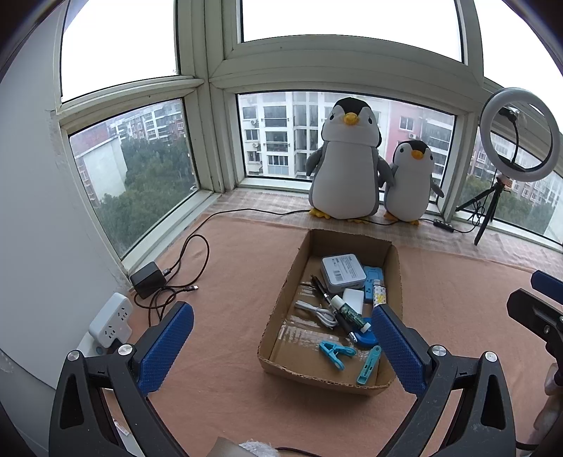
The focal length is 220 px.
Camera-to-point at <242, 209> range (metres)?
0.588

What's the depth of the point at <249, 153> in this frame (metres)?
0.666

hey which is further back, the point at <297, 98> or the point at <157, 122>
point at <297, 98>

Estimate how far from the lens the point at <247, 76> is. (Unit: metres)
0.443

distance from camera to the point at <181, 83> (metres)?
0.390

